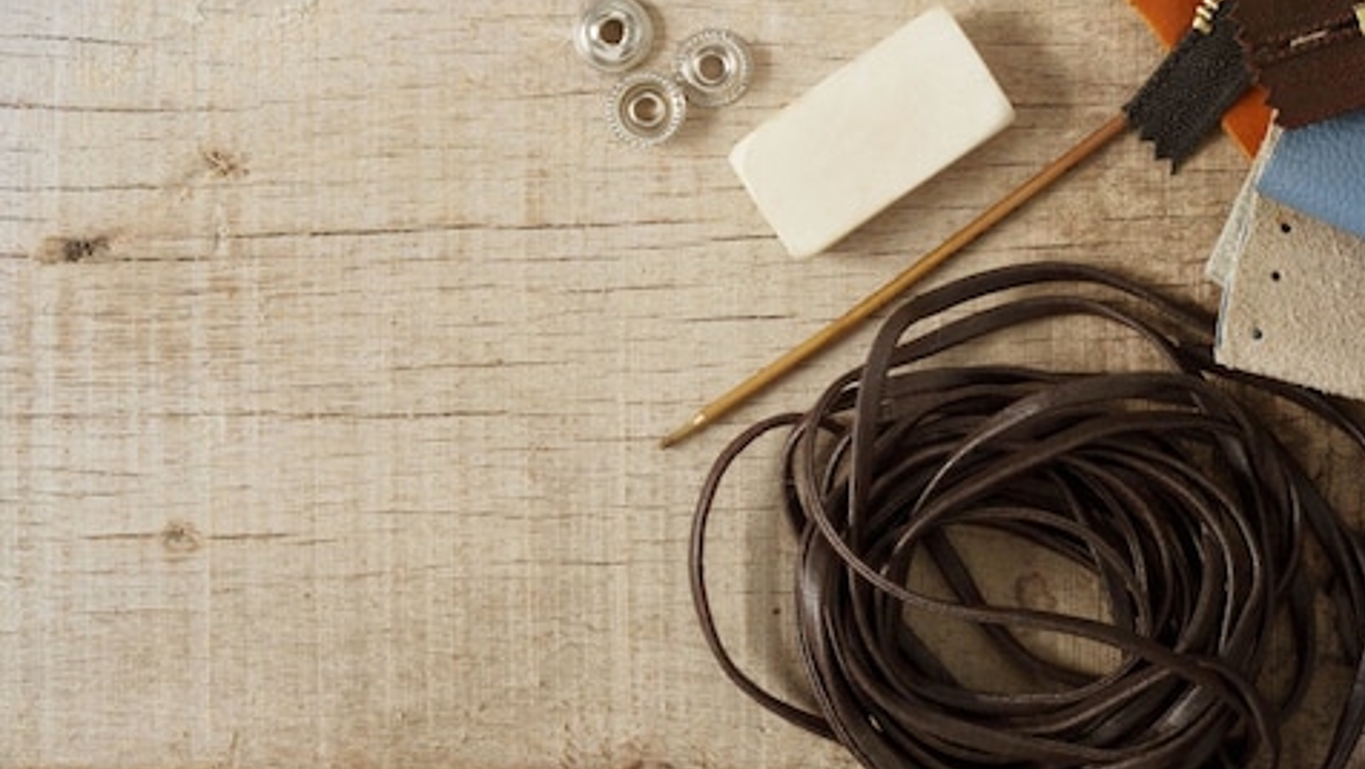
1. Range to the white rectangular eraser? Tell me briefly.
Close to 49.1 cm.
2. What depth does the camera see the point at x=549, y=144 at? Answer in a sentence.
The depth is 50.0 cm.
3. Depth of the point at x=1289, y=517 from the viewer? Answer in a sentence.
I'd estimate 48.6 cm.
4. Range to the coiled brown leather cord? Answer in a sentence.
The camera is 48.5 cm from the coiled brown leather cord.
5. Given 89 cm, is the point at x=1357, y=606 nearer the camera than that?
Yes.
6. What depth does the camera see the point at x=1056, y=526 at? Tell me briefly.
Roughly 48.2 cm.
